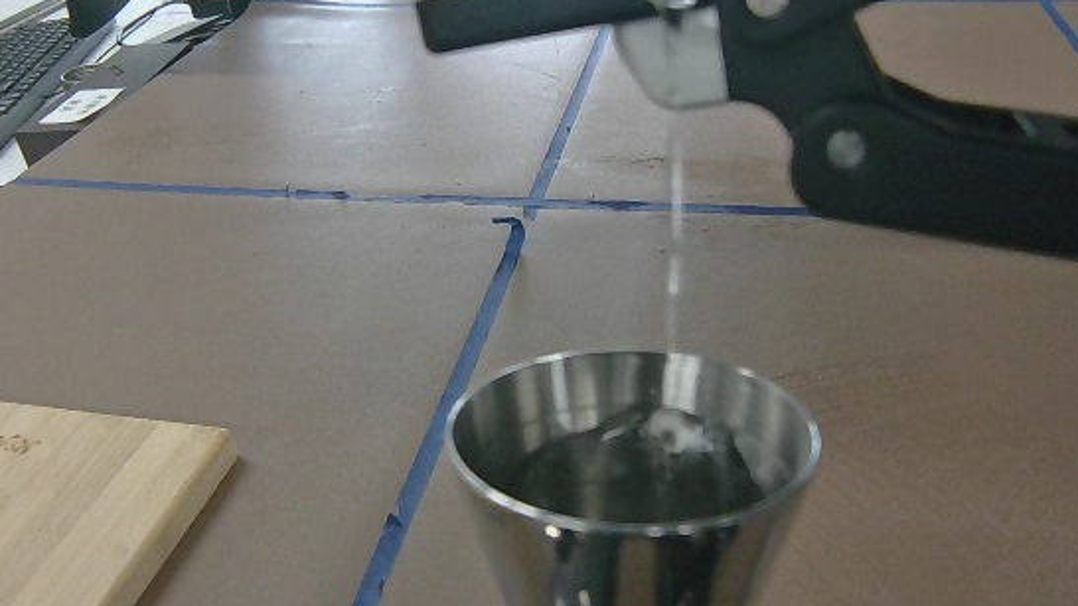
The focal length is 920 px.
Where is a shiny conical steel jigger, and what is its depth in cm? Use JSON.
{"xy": [634, 480], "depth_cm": 15.0}
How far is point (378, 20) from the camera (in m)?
0.940
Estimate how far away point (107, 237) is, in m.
0.602
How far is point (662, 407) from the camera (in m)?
0.152
